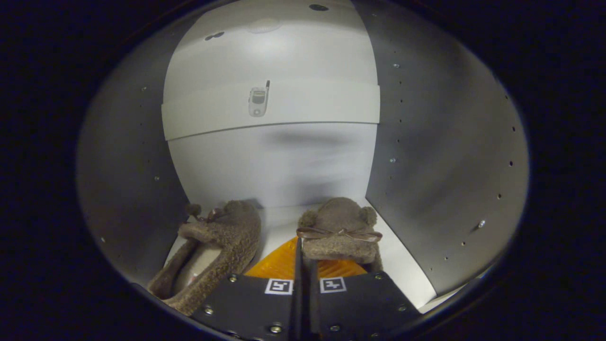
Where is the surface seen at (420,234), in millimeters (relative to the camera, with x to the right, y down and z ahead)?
(138, 80, 138)

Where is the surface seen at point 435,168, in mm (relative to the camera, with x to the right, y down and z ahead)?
(132, -9, 119)

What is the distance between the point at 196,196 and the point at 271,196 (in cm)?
14.5

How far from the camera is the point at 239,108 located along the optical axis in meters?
0.176

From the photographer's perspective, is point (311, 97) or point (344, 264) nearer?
point (344, 264)

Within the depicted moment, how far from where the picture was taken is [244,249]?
0.431 ft

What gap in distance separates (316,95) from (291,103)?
1.42 inches

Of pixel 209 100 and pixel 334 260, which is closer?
pixel 334 260

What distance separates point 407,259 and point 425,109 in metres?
0.210

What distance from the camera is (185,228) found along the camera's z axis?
104mm

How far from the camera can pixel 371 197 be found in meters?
0.263

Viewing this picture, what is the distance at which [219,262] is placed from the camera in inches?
3.81

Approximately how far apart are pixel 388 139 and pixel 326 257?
0.632 feet

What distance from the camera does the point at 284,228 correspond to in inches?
8.45

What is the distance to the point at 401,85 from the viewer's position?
0.136 meters

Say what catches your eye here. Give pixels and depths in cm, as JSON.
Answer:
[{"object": "small phone pictogram", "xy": [258, 100], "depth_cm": 17.5}, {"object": "white panelled shoe cabinet", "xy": [426, 142], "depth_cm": 12.7}]

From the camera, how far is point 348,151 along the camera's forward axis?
0.234 m

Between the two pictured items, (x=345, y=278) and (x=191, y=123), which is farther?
(x=191, y=123)
